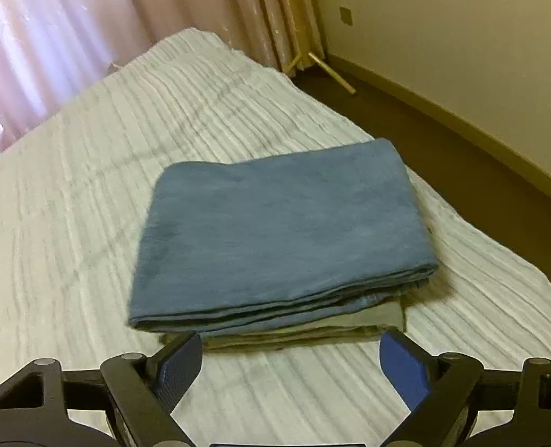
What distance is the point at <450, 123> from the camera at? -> 1.289 m
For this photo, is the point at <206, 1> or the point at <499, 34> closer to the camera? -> The point at <499, 34>
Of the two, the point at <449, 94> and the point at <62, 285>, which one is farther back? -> The point at <449, 94>
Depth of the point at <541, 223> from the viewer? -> 1.036 m
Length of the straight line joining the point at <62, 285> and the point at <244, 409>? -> 0.371 m
